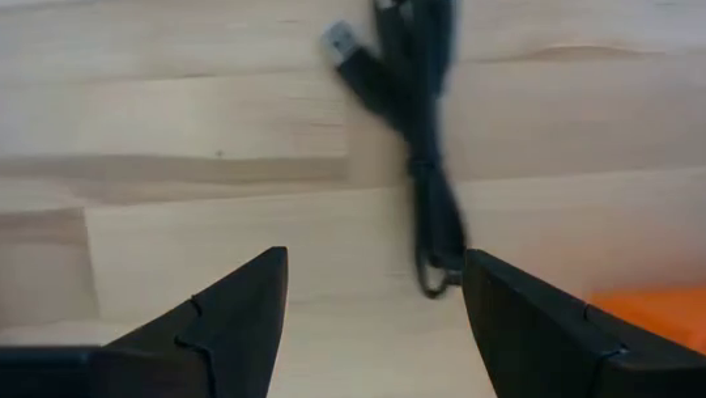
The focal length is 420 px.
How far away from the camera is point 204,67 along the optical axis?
0.516ft

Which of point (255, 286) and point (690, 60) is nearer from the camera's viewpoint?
point (255, 286)

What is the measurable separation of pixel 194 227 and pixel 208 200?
1.2 centimetres

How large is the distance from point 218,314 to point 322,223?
0.348 feet

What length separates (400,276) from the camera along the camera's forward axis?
182 millimetres

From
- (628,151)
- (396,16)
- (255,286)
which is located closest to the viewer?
(255,286)

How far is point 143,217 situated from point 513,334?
14.2 cm

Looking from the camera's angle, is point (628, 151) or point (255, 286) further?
point (628, 151)

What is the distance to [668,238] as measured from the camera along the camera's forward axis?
19.2 cm

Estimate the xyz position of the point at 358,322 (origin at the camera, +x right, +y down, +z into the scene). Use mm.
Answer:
(2, 53, 183)

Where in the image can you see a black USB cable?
(416,123)

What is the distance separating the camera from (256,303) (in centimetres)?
7.8

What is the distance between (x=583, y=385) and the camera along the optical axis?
6.4 cm

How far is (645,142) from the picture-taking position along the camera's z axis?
0.182 m

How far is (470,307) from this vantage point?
10.2 centimetres

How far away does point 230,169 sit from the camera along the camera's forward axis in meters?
0.165

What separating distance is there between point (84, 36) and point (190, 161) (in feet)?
0.195

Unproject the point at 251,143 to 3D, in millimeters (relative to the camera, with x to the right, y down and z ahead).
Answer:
(-40, -22, 164)
